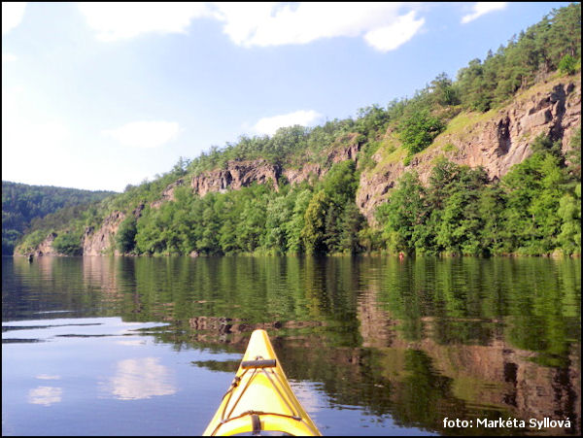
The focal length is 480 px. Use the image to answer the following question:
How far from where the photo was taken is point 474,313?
20.8 m

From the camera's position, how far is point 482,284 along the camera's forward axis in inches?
1324

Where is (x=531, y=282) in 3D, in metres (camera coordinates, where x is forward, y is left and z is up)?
(33.81, -16.83, -4.44)

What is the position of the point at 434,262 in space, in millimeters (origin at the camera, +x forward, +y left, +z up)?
(68688, -20453, -6240)

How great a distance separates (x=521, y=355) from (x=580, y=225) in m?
60.6

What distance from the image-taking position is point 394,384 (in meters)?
11.4

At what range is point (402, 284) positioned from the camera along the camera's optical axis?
35500 millimetres

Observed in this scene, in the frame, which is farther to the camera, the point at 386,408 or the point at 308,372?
the point at 308,372

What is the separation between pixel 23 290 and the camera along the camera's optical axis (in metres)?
37.7

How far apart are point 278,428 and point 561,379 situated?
23.5ft

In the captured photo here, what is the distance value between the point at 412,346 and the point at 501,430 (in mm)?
6369

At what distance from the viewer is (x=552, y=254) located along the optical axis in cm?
7431

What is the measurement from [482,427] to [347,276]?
1421 inches

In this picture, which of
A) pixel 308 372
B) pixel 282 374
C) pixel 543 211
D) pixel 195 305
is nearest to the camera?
pixel 282 374

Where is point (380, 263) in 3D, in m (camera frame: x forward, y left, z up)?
(70.19, -12.97, -6.52)

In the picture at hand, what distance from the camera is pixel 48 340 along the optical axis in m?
18.2

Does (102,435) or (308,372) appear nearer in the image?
(102,435)

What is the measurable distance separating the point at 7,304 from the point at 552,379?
29054 millimetres

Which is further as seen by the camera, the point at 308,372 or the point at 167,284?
the point at 167,284

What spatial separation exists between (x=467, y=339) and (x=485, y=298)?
10683 mm

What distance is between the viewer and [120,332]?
19219mm

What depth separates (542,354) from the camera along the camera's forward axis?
1347cm

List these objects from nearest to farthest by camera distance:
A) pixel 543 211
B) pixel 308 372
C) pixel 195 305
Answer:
pixel 308 372
pixel 195 305
pixel 543 211
